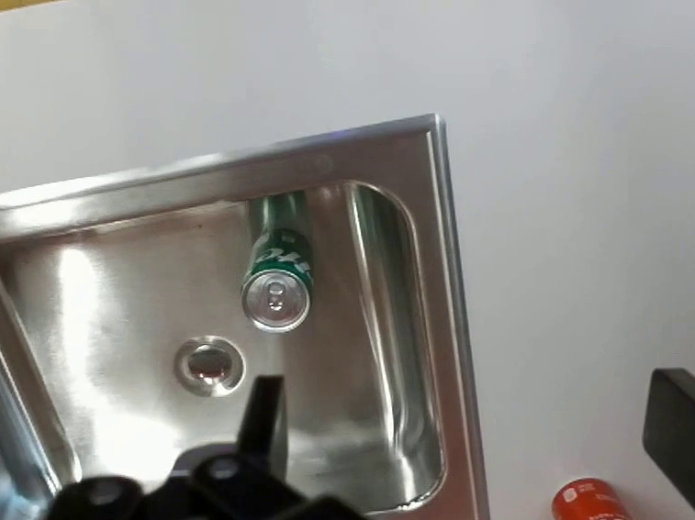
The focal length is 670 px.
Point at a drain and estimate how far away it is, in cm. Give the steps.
Location: (209, 363)
Opposite edges: (173, 366), (243, 366)
Apparent span = 243 - 173 = 70 px
Actual span ~ 6.7 cm
Distance from the camera = focal length * actual span / apparent span = 670 * 6.7 / 70 = 64.1 cm
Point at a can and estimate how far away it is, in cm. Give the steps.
Location: (593, 519)
Opposite edges: (552, 509), (626, 509)
Apparent span = 626 - 552 = 74 px
Actual span ~ 6.2 cm
Distance from the camera = focal length * actual span / apparent span = 670 * 6.2 / 74 = 56.1 cm
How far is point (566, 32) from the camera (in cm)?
43.9
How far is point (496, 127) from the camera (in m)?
0.463
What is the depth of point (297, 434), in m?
0.680
